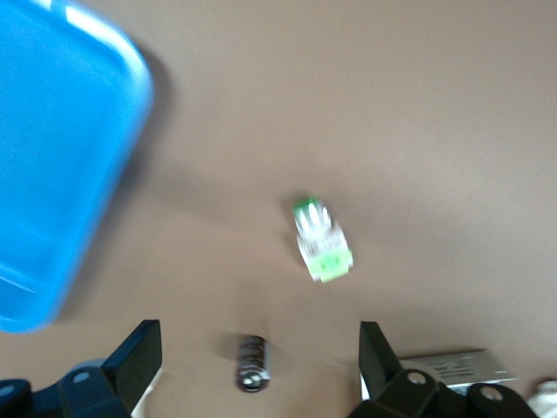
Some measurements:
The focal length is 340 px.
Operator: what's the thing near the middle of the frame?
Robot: It's a small, blurry item that looks clear and white, with bright green at both ends.
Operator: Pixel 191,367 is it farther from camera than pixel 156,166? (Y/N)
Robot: Y
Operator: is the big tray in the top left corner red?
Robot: No, it's blue.
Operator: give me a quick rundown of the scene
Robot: A plain beige surface with part of a blue plastic tray at the upper left and a small white and green item near the middle. Black gripper fingers come in from the bottom, with a small dark cylindrical part between them. A silver labelled object and something whitish are partly visible at the lower right.
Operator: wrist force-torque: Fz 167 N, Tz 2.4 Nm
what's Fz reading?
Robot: Fz is reading 167 N.
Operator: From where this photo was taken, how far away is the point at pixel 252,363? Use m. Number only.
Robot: 0.282
